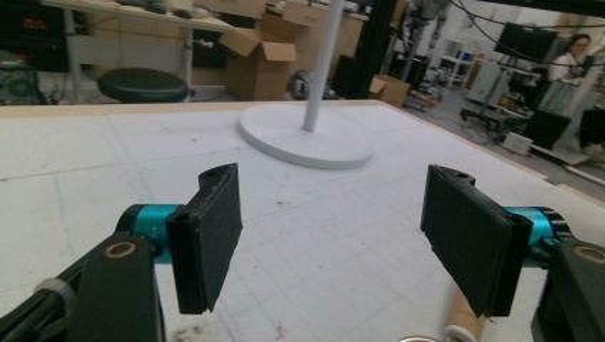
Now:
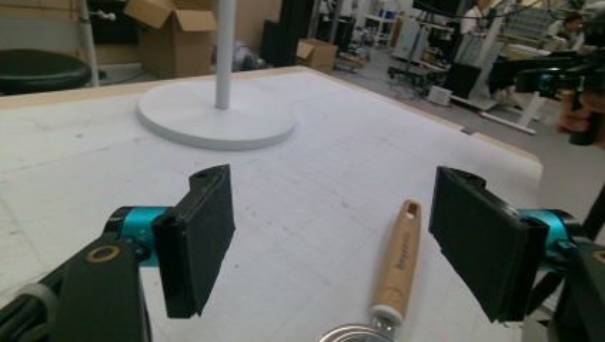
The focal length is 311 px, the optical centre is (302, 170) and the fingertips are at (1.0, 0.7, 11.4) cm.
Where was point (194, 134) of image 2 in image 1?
[285, 150]
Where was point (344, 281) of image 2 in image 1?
[418, 298]
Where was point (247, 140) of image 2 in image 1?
[329, 160]
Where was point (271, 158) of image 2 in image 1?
[351, 180]
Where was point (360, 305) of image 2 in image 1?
[433, 322]
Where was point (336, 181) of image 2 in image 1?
[410, 209]
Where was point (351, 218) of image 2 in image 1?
[425, 244]
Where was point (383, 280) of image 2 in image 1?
[457, 304]
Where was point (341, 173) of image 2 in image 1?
[416, 202]
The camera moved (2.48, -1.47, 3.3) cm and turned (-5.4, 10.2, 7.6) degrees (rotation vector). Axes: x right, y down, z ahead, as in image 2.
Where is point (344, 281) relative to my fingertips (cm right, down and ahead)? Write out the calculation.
Match in image 1: (418, 298)
Lens distortion: small
With the camera's turn undone = (418, 298) rotated by (5.4, -10.2, -7.6) degrees = (368, 248)
Parallax in y = 248 - 281 = -33 px
Pixels from centre = 248 - 170 = 78 px
Depth = (focal length × move down - pixels from centre × move ahead) / parallax = (311 × (-1.47) - 78 × 3.3) / (-33) = (-457.17 - 257.4) / (-33) = -714.57 / (-33) = 21.7 cm
Right of the camera = (x - centre x) × depth / focal length = (344 - 302) × 21.7 / 311 = 2.9 cm
Down from the camera = (y - centre y) × depth / focal length = (281 - 170) × 21.7 / 311 = 7.7 cm
From the fingertips = (right, down, depth) - fingertips = (2.9, 7.7, 21.7) - (1.0, 0.7, 11.4) = (1.9, 7.0, 10.3) cm
If I closed now, would that point be between the fingertips? no
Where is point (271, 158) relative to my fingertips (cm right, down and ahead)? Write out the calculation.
Match in image 1: (351, 180)
Lens distortion: small
With the camera's turn undone = (351, 180) rotated by (5.4, -10.2, -7.6) degrees = (294, 148)
Parallax in x = 294 - 271 = 23 px
Pixels from centre = 294 - 302 = -8 px
Depth = (focal length × move right - pixels from centre × move ahead) / parallax = (311 × 2.48 - (-8) × 3.3) / 23 = (771.28 - (-26.4)) / 23 = 797.68 / 23 = 34.7 cm
Right of the camera = (x - centre x) × depth / focal length = (271 - 302) × 34.7 / 311 = -3.5 cm
Down from the camera = (y - centre y) × depth / focal length = (158 - 170) × 34.7 / 311 = -1.3 cm
From the fingertips = (right, down, depth) - fingertips = (-3.5, -1.3, 34.7) - (1.0, 0.7, 11.4) = (-4.5, -2.0, 23.3) cm
If I closed now, would that point be between the fingertips? no
